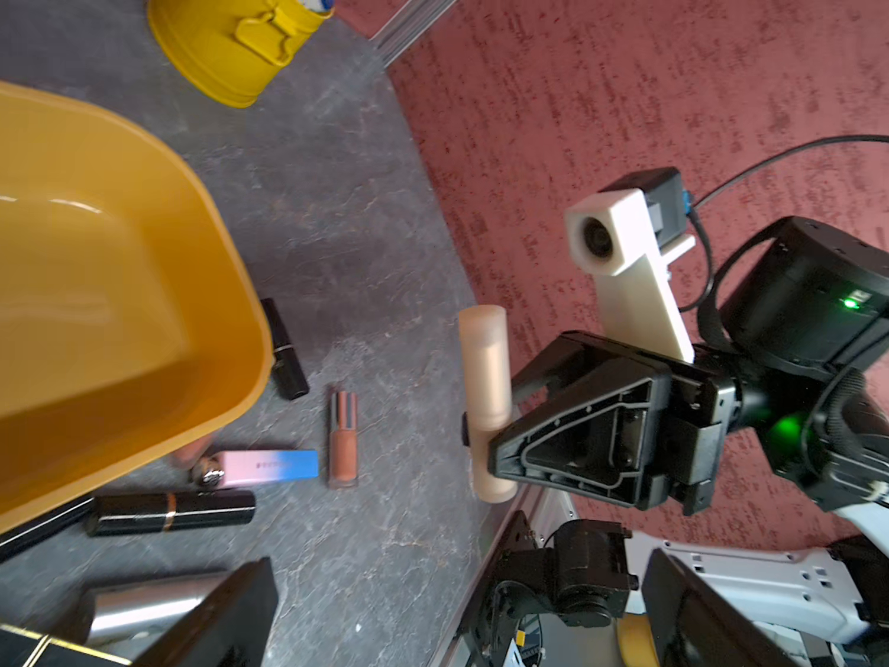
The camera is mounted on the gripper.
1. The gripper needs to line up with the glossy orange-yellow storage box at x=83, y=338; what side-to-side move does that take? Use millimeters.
Left by 205 mm
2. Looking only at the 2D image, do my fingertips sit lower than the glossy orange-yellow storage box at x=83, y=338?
Yes
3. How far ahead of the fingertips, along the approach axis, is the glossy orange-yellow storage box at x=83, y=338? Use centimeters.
13.5 cm
